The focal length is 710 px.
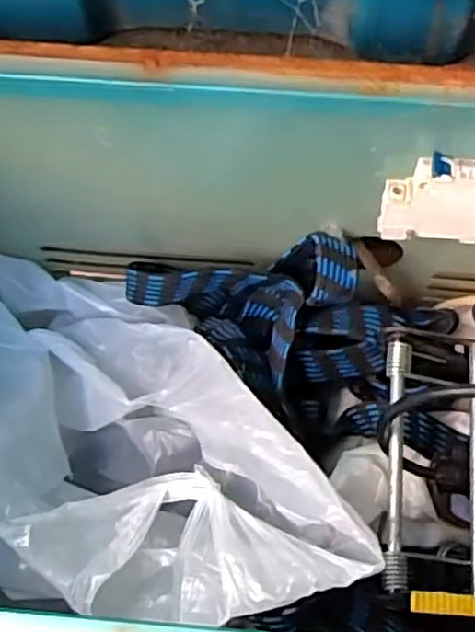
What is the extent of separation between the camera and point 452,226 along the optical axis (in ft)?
1.54

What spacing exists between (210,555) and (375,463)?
148 millimetres

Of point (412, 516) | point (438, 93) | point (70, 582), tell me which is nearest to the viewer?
point (438, 93)

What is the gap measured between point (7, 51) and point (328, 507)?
0.985ft

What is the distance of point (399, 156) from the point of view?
43.8 centimetres

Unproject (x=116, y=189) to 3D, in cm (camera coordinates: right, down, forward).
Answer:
(-8.2, -8.4, 49.5)

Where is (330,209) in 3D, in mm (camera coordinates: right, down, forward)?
(64, -72, 494)

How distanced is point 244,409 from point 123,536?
11.2 cm

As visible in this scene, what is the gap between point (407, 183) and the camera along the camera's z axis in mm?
449

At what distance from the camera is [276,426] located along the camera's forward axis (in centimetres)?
45.3

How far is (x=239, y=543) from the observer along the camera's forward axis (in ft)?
1.34

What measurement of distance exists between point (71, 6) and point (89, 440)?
0.965 ft

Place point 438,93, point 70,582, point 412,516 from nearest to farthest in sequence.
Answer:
1. point 438,93
2. point 70,582
3. point 412,516

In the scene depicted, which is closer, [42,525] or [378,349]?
[42,525]

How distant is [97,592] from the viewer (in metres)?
0.42

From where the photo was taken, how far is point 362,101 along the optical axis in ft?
1.21

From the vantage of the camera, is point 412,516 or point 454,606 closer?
point 454,606

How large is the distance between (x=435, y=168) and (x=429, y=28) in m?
0.07

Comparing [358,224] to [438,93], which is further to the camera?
[358,224]

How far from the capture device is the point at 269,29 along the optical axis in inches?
16.91

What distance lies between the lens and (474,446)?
464mm

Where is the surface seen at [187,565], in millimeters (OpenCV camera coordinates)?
(-31, 152, 419)

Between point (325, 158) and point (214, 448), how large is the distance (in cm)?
19.6
